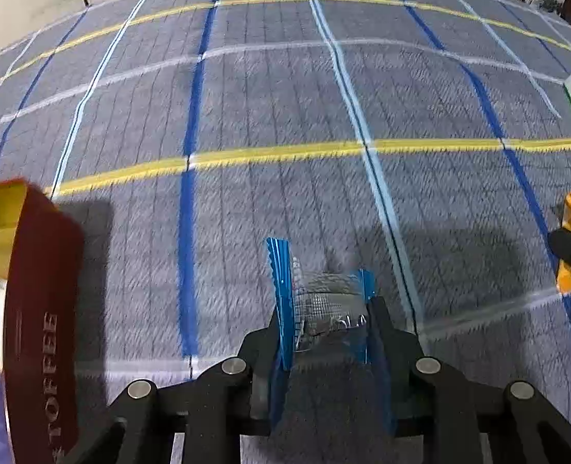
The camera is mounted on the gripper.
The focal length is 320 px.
Query: Range to the spot at pixel (338,174)?
Result: ~16.8 cm.
Query: Depth reading at the spot at pixel (319,209)?
Result: ~15.9 cm.
Query: What's the z-distance of the spot at pixel (460,125) from the camera?
Result: ~18.3 cm.
Query: farther from camera: the spot at pixel (102,194) or the spot at pixel (144,342)?
Result: The spot at pixel (102,194).
Query: Estimate the true distance between the spot at pixel (102,194) and the spot at pixel (319,209).
Result: ~12.9 cm.
Query: Depth to the spot at pixel (222,461), please.
Result: ~4.9 cm.
